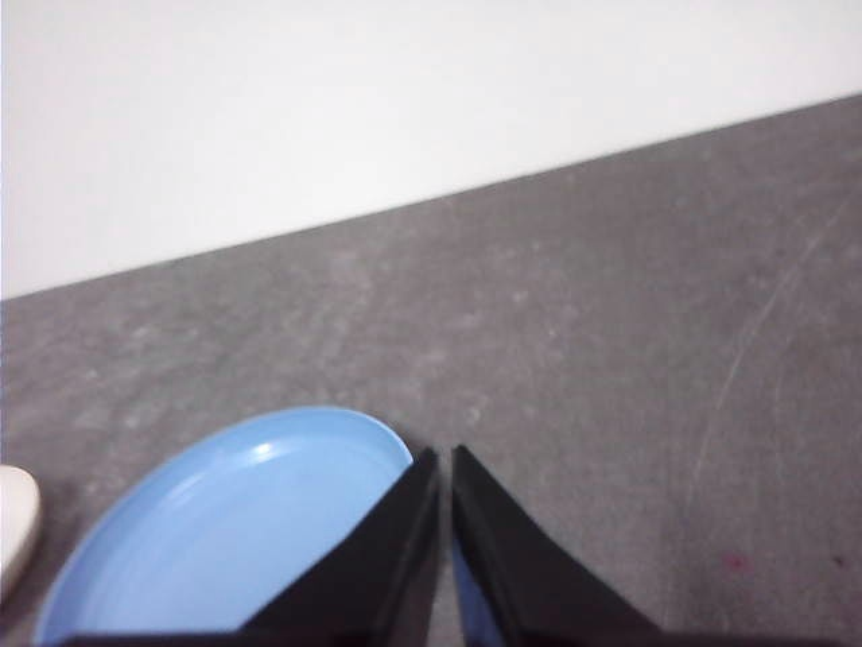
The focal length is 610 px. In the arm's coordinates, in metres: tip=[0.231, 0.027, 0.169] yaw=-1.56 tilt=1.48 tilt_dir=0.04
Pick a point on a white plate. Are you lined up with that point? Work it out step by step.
White plate: at (15, 525)
Going straight down, the gripper lands: below the image
Gap right in the image ≈ -0.332 m
Gap up in the image ≈ 0.199 m
Image right, in the arm's axes = (cos(yaw), sin(yaw)) = (cos(-1.56), sin(-1.56)) = (0.011, -1.000)
Image up, in the arm's axes = (-sin(yaw), cos(yaw)) = (1.000, 0.011)
Move = gap right × image right + gap up × image up = -0.332 × (0.011, -1.000) + 0.199 × (1.000, 0.011) = (0.195, 0.334) m
New position = tip + move = (0.231, 0.027) + (0.195, 0.334) = (0.426, 0.361) m
Distance to move = √(0.195² + 0.334²) = 0.387 m
Lined up (within 0.02 m)? 0.387 ≥ 0.02, so no
